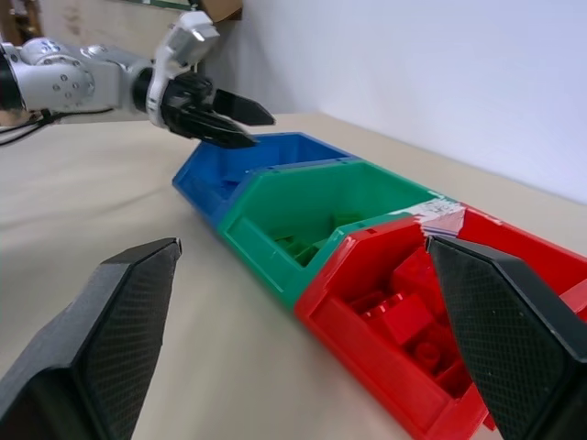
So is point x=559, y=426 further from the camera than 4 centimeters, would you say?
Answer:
Yes.
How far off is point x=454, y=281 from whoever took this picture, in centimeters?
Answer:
8.8 centimeters.
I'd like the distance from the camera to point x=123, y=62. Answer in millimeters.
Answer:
356 millimeters.
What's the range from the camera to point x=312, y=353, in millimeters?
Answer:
241 millimeters.
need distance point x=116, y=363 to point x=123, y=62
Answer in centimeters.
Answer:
36.7 centimeters.
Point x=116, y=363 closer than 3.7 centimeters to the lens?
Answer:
No.
